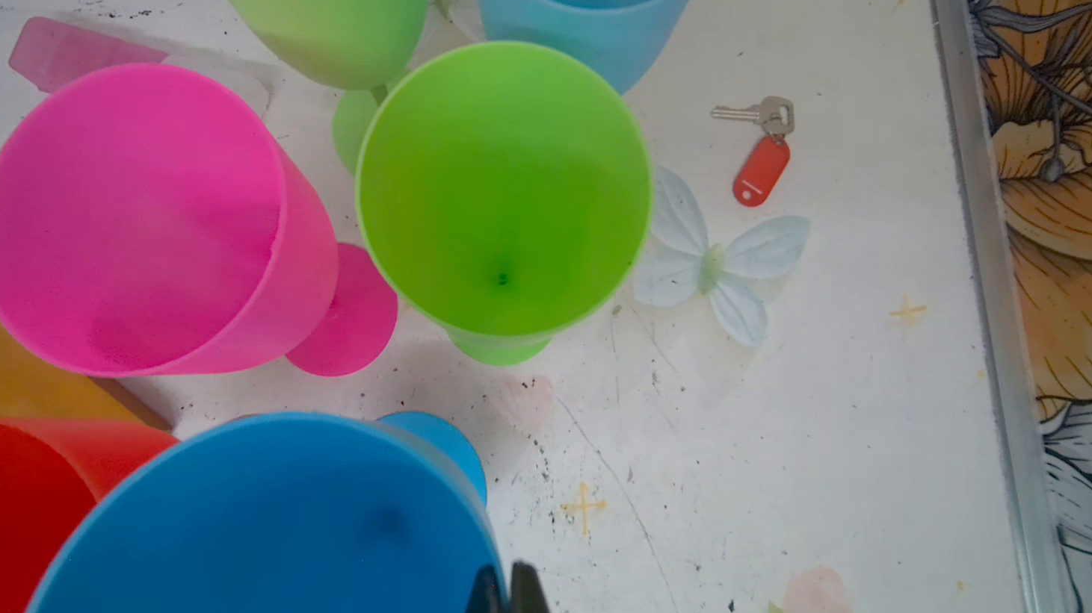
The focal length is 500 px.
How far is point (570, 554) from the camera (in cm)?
28.3
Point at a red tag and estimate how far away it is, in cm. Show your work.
Location: (756, 179)
Endpoints: (742, 204), (781, 140)
Size in the image = √((781 − 742)² + (204 − 140)²) = 75 px
Real size ≈ 4.7 cm
Depth = focal length × real size ÷ size in the image = 500 × 4.7 ÷ 75 = 31.3 cm
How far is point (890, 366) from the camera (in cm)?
30.3
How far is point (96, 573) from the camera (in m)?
0.08
